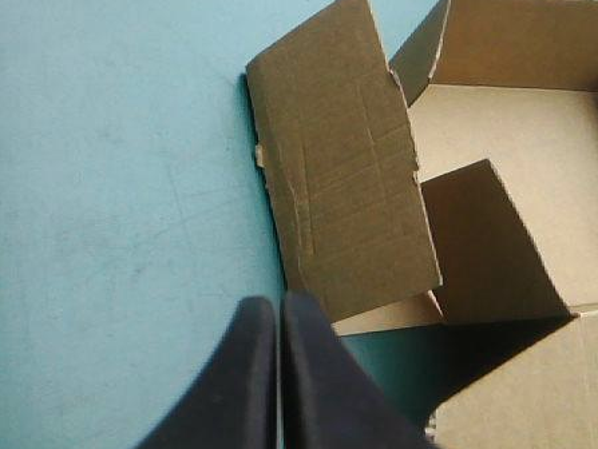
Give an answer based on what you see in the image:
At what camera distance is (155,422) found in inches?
12.96

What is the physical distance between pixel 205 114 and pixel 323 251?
0.122m

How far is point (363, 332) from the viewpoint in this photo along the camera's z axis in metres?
0.397

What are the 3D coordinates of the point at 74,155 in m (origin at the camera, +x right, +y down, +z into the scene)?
(-0.126, -0.039, 0.364)

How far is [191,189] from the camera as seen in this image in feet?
1.269

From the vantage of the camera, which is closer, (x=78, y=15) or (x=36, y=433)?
(x=36, y=433)

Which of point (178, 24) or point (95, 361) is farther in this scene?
point (178, 24)

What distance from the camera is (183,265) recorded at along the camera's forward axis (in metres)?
0.367

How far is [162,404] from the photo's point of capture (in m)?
0.334

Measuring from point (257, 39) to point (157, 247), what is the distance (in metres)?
0.175

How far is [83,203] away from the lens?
35.6cm

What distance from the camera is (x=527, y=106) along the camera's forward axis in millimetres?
514

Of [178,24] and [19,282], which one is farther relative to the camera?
[178,24]

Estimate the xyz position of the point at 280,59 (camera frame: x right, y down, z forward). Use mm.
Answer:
(-11, -102, 401)

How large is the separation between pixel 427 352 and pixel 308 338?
0.327 m

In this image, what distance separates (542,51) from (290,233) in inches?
9.23

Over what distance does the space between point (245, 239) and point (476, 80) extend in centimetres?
22.7

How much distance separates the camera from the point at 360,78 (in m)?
0.350

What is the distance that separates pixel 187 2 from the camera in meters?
0.441

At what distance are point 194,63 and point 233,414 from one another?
0.371 m

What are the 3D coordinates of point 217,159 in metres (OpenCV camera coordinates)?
(-0.050, -0.040, 0.402)
